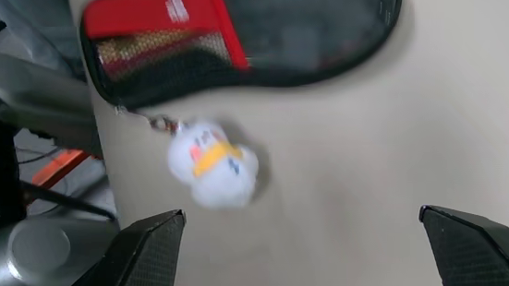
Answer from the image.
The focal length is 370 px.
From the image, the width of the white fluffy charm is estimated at 4cm.
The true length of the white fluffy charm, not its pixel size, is 7cm.
